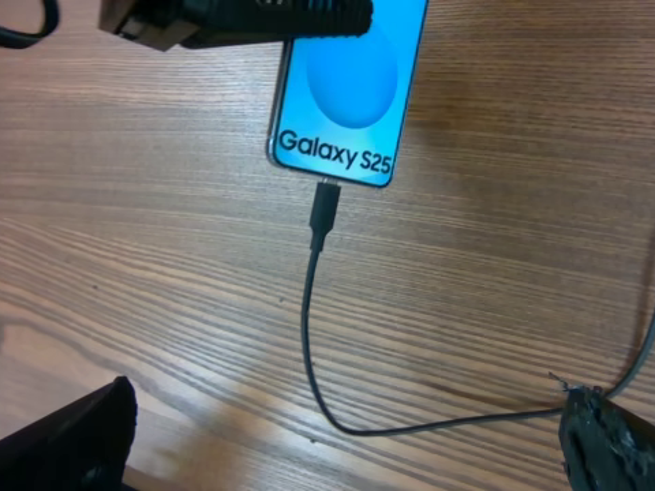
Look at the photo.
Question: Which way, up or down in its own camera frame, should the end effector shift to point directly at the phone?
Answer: up

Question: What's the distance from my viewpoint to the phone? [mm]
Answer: 205 mm

